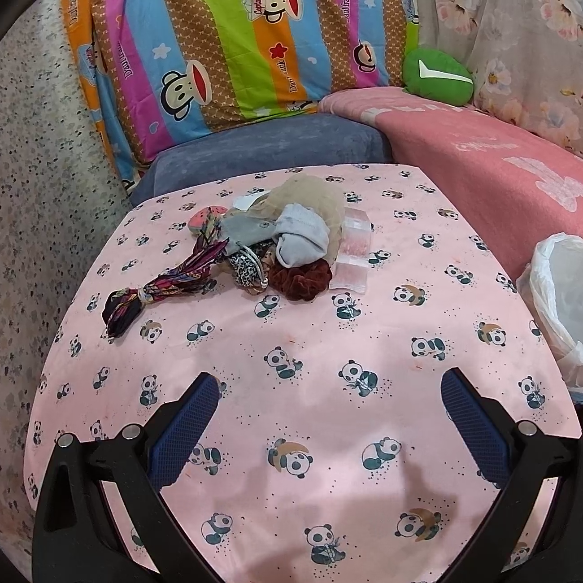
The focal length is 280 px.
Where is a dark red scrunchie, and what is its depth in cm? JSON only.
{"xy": [303, 282], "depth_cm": 29.1}
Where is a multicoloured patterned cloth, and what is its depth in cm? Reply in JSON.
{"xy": [181, 81], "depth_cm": 62.9}
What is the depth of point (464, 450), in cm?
18.2
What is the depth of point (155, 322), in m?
0.288
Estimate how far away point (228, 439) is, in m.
0.199
